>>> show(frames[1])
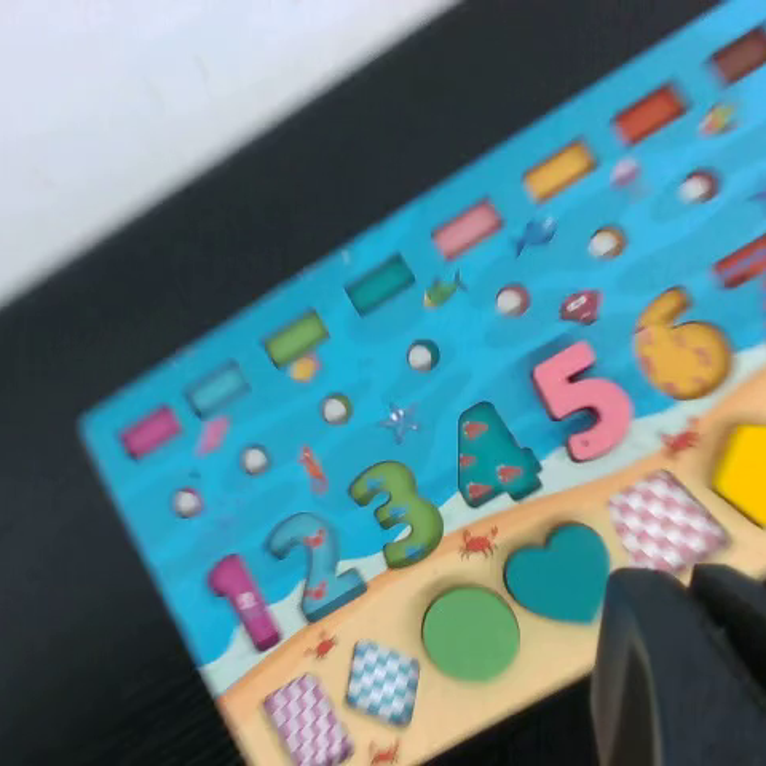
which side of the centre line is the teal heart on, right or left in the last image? right
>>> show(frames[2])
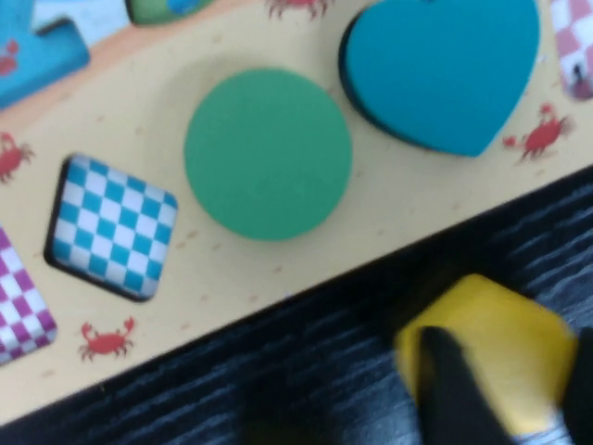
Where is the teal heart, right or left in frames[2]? right
